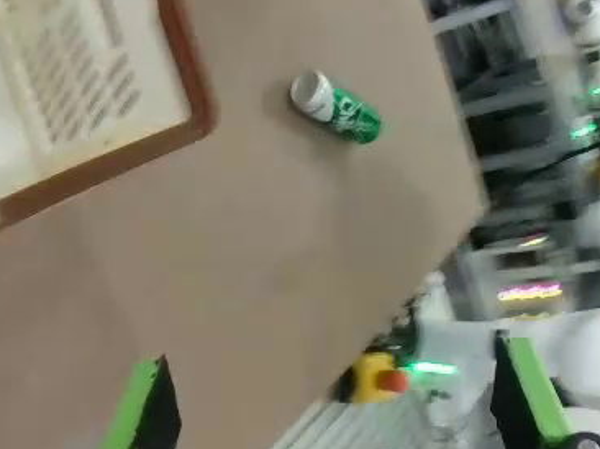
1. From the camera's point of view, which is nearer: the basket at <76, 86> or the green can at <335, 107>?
Pretty sure it's the basket.
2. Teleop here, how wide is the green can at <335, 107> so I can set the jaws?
Somewhere near 4.8 centimetres.
